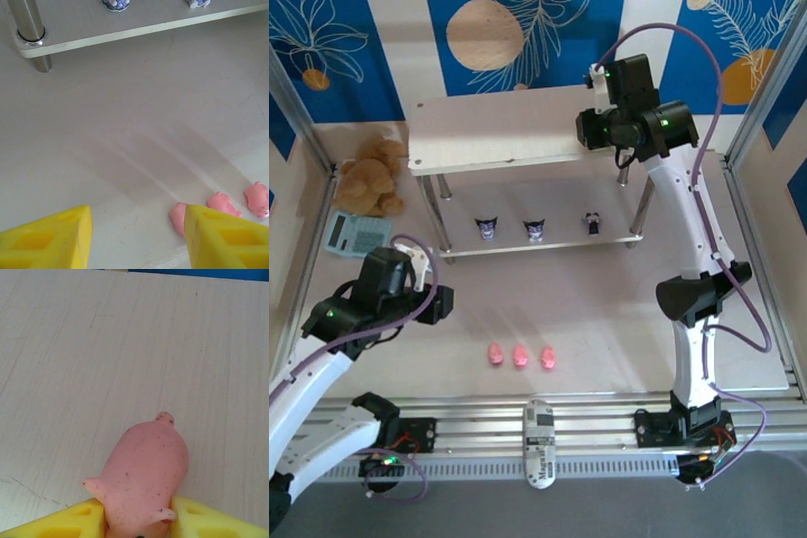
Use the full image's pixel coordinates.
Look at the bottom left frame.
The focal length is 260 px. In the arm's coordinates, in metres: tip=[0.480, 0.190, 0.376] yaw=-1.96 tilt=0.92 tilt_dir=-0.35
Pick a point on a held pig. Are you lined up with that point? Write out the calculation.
Held pig: at (142, 481)
Spot straight below the gripper: (139, 511)
Error right in the picture ≈ 0.002 m
Error up in the picture ≈ 0.007 m
Picture right, in the arm's axes = (cos(yaw), sin(yaw)) = (cos(-1.96), sin(-1.96)) = (-0.379, -0.925)
Picture up, in the arm's axes = (-sin(yaw), cos(yaw)) = (0.925, -0.379)
Move = error right × picture right + error up × picture up = 0.002 × (-0.379, -0.925) + 0.007 × (0.925, -0.379) = (0.006, -0.005) m
New position = tip + move = (0.480, 0.190) + (0.006, -0.005) = (0.486, 0.185) m
Length of the move = √(0.006² + (-0.005)²) = 0.008 m
Lined up (within 0.02 m)? 0.008 < 0.02, so yes
